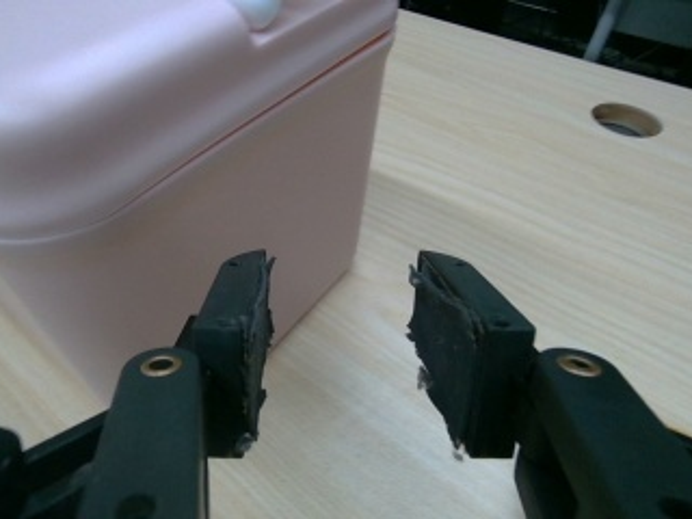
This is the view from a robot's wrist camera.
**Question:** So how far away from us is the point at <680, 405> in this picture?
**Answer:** Estimated at 21.9cm.

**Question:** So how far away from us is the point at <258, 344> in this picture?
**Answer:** Estimated at 8.2cm.

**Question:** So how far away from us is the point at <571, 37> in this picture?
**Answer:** Estimated at 185.1cm.

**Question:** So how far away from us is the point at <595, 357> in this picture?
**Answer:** Estimated at 7.5cm.

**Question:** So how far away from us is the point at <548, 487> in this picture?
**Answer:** Estimated at 7.0cm.

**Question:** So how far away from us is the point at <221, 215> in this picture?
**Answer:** Estimated at 13.2cm.

